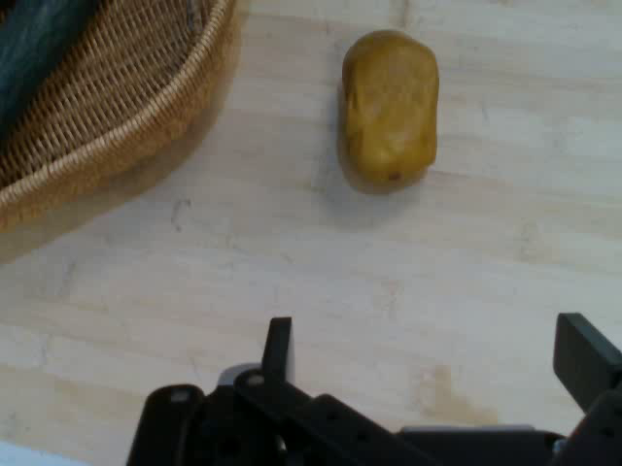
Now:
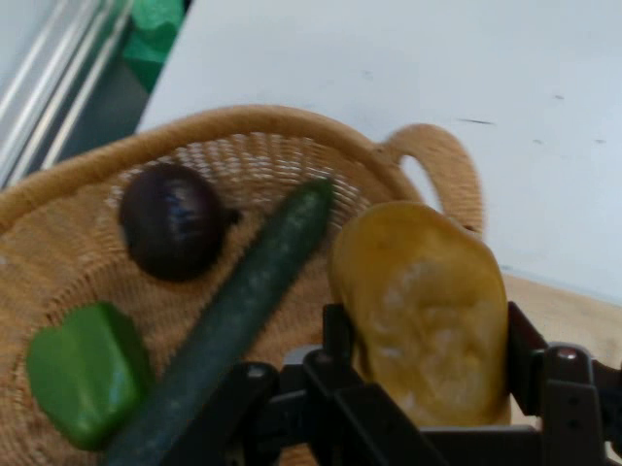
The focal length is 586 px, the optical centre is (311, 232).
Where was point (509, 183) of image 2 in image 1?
out of view
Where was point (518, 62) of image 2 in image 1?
out of view
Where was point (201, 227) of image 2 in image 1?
out of view
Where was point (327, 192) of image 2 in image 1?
out of view
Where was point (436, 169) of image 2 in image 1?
out of view
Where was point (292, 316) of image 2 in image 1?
[112, 33]
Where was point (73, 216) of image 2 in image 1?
out of view
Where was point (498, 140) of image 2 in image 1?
out of view
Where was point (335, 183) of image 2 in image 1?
out of view
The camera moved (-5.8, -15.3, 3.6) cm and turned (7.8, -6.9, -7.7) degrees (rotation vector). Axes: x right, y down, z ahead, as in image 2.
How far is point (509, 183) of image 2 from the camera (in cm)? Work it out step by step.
In image 1: out of view, so can't triangulate
Depth by eye ≈ 42.8 cm
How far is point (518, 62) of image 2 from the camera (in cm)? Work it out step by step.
In image 1: out of view, so can't triangulate
Depth by eye ≈ 47.0 cm
